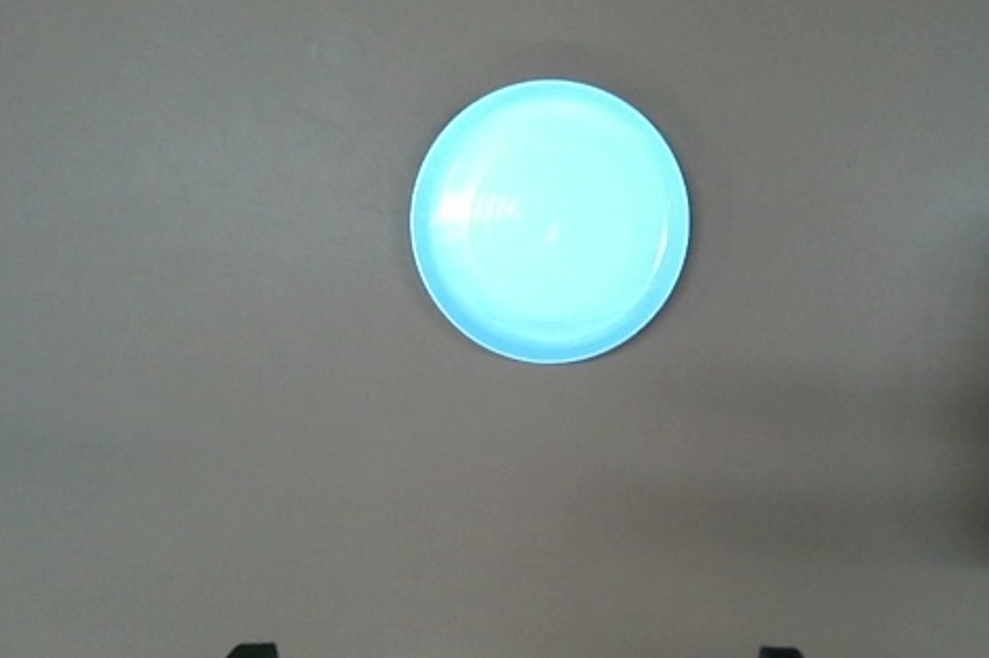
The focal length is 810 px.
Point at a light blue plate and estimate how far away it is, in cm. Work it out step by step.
Position in the image: (550, 195)
Edges: (550, 80), (550, 362)
Span in the image = 362 - 80 = 282 px
Physical span ≈ 18.5 cm
Distance = focal length * physical span / span in the image = 810 * 18.5 / 282 = 53.1 cm
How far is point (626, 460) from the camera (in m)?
0.576
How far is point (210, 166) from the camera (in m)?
0.555
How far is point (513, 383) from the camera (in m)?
0.570
